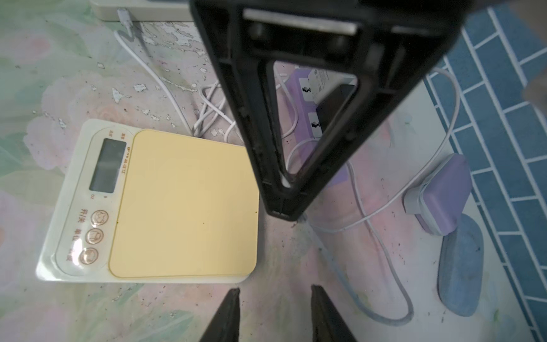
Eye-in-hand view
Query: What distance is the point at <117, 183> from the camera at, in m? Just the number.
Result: 0.192
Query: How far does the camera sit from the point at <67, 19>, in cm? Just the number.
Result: 23.3
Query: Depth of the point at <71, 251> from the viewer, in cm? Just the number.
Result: 17.3
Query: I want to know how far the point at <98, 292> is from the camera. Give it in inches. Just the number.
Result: 7.4
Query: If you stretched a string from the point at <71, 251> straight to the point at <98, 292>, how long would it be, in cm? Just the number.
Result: 4.4
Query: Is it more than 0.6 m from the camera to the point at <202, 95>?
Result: nope
